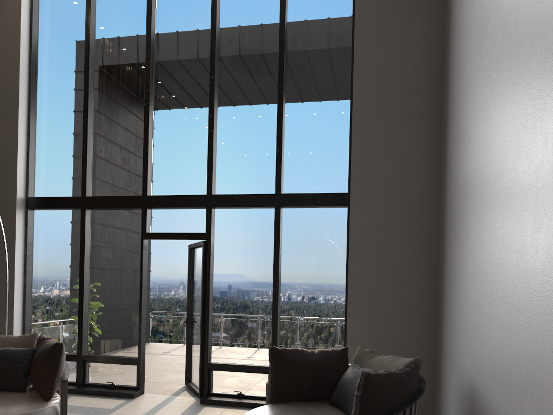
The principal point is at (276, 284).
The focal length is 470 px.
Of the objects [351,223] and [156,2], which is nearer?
[351,223]

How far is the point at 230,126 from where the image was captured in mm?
5826

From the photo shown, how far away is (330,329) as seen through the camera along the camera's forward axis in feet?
18.3

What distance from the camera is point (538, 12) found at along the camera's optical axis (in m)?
2.07

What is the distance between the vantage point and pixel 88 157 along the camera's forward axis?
20.2 ft

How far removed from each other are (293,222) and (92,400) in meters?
3.22

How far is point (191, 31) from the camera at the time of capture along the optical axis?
593cm

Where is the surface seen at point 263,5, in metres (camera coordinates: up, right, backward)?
(3.39, -0.16, -5.75)

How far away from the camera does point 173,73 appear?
5979 millimetres

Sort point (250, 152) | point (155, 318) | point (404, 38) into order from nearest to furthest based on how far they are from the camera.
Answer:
point (404, 38) < point (250, 152) < point (155, 318)

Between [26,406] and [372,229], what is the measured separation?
12.3 ft

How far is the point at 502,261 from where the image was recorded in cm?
254

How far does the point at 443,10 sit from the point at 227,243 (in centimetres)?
350

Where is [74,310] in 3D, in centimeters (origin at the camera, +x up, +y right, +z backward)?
(-35, -267, -625)

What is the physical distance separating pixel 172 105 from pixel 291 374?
3849 millimetres

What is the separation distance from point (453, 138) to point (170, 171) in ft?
11.1

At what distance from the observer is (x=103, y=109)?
6.18 meters

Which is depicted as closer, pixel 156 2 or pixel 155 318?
pixel 156 2

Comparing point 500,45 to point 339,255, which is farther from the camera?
point 339,255

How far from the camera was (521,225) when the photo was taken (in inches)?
87.4

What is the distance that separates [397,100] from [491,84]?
240cm

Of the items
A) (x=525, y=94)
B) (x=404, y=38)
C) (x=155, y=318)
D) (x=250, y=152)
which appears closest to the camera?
(x=525, y=94)

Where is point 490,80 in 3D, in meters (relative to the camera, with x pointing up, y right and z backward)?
(1.27, 1.33, -2.93)
